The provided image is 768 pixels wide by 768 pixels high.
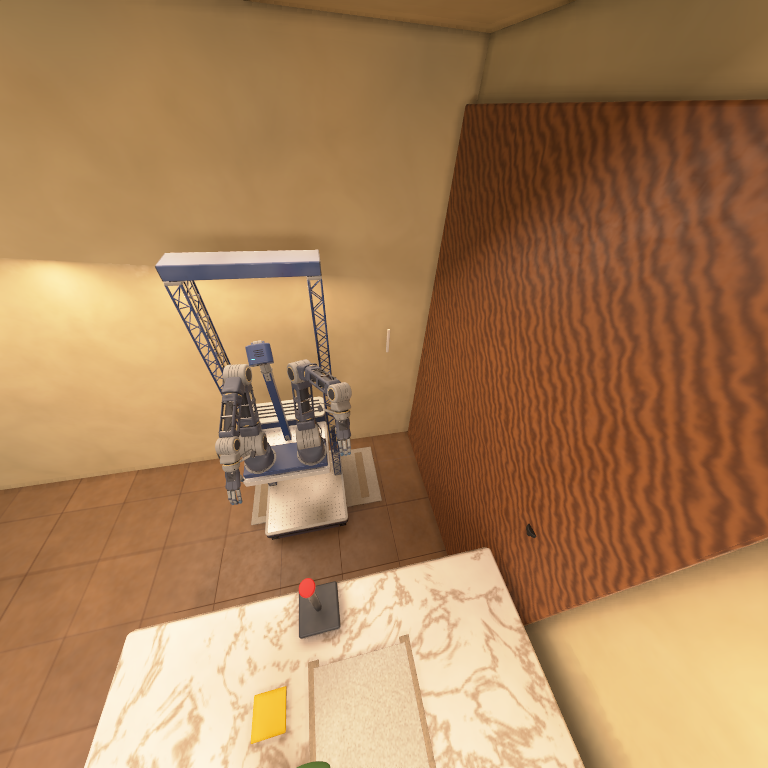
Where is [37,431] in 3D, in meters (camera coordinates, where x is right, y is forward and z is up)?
(-2.464, 2.029, -0.338)

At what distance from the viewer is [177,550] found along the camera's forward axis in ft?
6.872

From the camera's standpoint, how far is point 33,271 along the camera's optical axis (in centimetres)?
139.2

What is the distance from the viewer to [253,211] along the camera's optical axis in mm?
1412

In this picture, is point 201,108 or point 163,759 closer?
point 163,759

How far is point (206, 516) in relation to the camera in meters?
2.276

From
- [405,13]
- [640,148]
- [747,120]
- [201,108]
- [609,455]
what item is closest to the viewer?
[747,120]

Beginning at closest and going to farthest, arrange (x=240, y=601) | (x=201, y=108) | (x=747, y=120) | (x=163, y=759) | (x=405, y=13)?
(x=747, y=120), (x=163, y=759), (x=405, y=13), (x=201, y=108), (x=240, y=601)

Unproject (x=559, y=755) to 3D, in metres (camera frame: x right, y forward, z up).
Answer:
(0.578, 0.940, -1.224)

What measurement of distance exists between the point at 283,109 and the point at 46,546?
3.210 metres

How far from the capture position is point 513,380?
1155 millimetres

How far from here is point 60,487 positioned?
2383 mm

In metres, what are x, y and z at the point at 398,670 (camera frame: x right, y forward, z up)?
(0.054, 1.059, -1.063)

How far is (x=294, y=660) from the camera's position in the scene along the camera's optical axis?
1070mm

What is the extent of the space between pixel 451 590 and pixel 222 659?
925mm

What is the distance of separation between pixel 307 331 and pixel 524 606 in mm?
1878

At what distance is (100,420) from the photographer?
81.82 inches

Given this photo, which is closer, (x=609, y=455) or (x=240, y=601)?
(x=609, y=455)

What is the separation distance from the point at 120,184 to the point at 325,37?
3.419ft

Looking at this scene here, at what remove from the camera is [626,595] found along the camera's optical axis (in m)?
0.853

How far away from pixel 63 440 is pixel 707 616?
3.475m

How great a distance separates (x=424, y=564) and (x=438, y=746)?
20.61 inches

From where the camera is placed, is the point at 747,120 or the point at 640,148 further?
the point at 640,148
